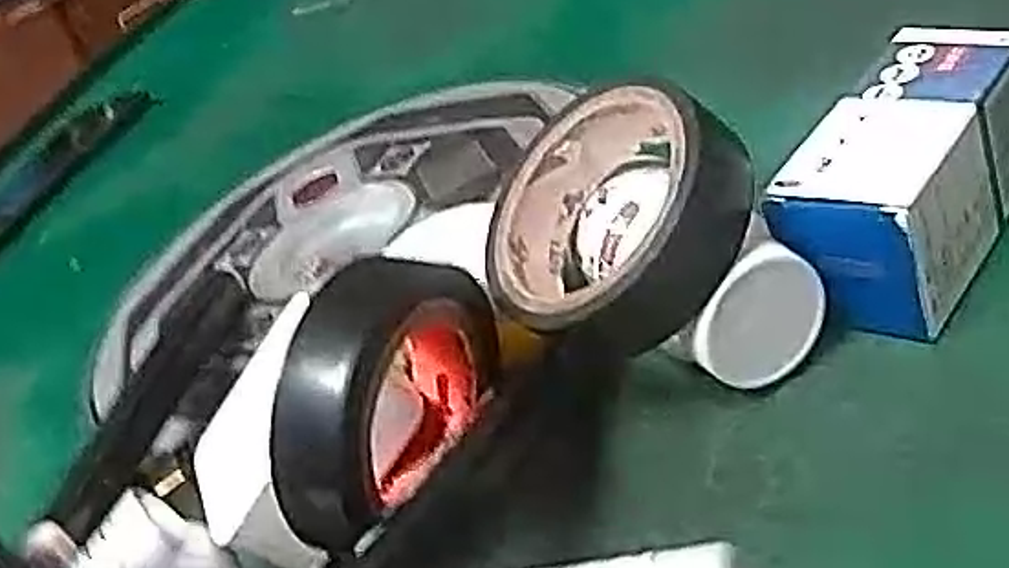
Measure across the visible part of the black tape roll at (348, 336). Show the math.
Real size ~ 5.7 cm
Opposite edges: (274, 490), (462, 272)
Apparent size = sqrt((462 - 274)**2 + (490 - 272)**2) = 288 px
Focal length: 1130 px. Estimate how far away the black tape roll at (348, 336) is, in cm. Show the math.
Depth = focal length * real size / apparent size = 1130 * 5.7 / 288 = 22.4 cm
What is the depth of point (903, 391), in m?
0.22
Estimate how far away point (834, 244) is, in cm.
22.7
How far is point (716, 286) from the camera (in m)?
0.22
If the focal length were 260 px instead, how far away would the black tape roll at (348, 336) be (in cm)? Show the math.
Depth = focal length * real size / apparent size = 260 * 5.7 / 288 = 5.1 cm
